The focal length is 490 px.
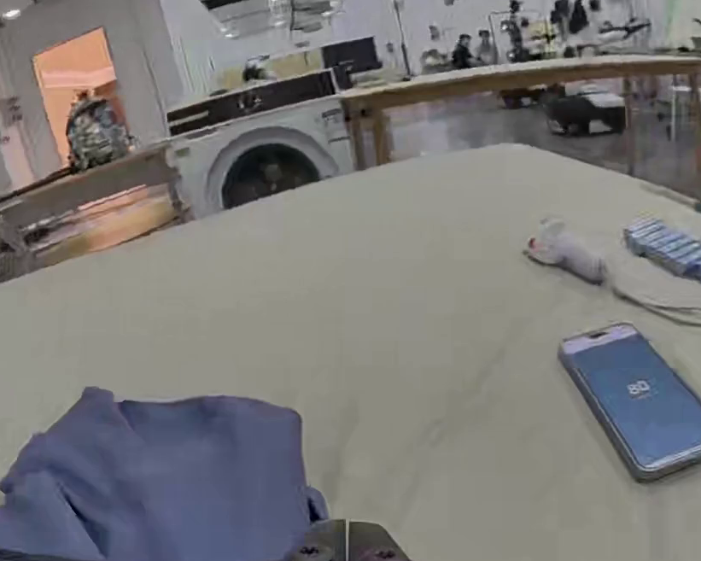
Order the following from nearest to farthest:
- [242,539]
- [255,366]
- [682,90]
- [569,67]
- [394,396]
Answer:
[242,539], [394,396], [255,366], [569,67], [682,90]

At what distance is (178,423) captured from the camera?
0.391 metres

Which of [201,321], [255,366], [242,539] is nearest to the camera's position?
[242,539]

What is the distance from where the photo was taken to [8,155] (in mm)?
5172

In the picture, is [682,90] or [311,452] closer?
[311,452]

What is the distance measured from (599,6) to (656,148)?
136.5 centimetres

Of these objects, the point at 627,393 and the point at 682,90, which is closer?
the point at 627,393

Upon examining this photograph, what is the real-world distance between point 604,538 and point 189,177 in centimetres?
162.0

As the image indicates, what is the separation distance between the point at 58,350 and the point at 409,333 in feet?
1.628

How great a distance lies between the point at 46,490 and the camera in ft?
1.038

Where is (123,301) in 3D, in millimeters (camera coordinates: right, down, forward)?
(-364, 31, 725)

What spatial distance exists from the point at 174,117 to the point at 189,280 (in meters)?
1.018

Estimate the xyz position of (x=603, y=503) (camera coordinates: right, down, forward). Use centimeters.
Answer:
(15.2, 13.1, 24.5)

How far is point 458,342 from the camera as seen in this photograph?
0.432 meters

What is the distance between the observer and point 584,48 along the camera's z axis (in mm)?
3697

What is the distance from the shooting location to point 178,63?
590.7 cm

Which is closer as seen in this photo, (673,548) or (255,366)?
(673,548)

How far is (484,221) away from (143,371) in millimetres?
508

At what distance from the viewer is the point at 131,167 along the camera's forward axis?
165.0 cm

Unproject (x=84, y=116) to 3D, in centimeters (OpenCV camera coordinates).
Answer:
(-104.4, -66.4, 167.7)

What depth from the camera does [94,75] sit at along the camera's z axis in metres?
5.851

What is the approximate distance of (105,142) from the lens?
1689mm

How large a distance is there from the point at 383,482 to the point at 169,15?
7092 mm
